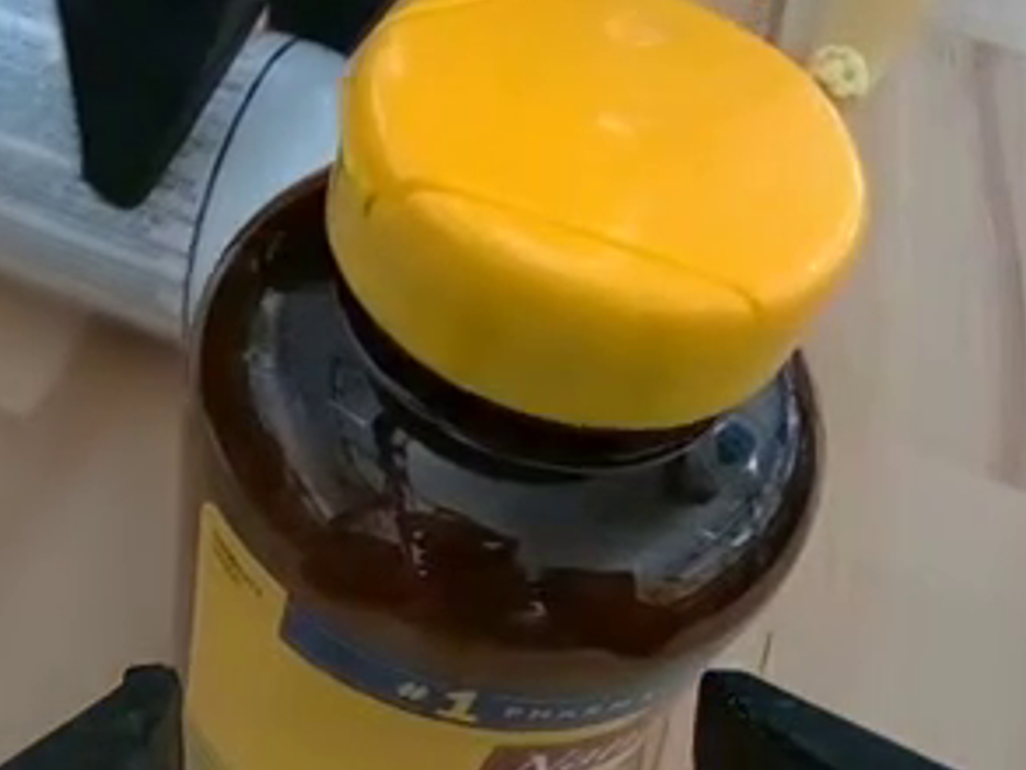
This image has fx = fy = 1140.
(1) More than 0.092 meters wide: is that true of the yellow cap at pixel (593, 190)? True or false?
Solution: false
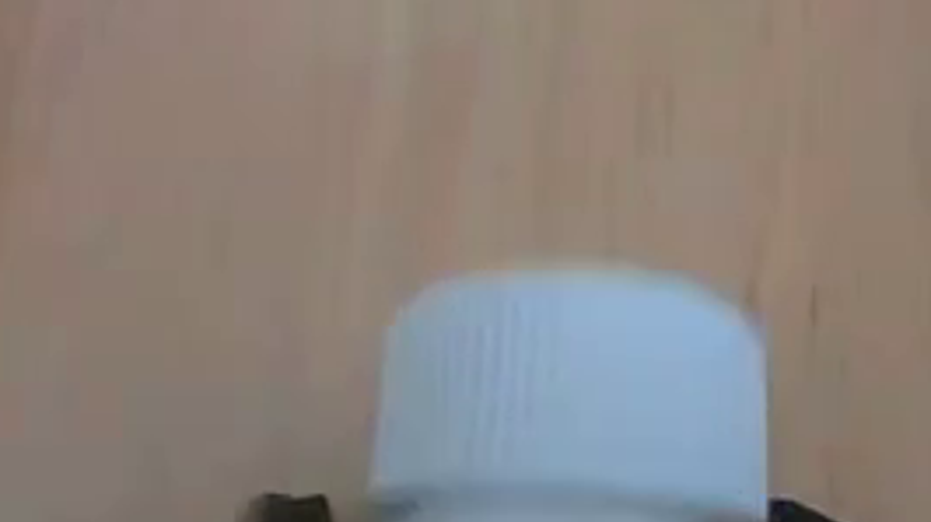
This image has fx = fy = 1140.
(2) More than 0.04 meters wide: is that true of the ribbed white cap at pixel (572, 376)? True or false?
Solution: false
